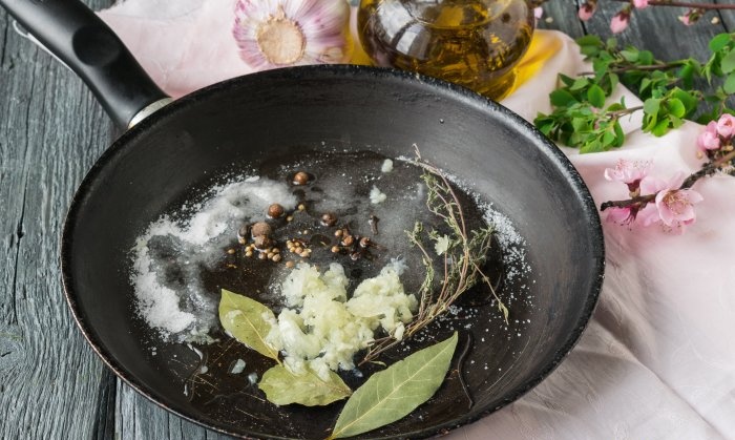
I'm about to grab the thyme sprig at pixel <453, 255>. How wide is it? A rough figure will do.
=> That'd be about 3 cm.
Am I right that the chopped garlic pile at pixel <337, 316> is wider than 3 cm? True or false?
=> true
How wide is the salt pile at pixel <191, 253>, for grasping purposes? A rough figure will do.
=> It's about 5 cm across.
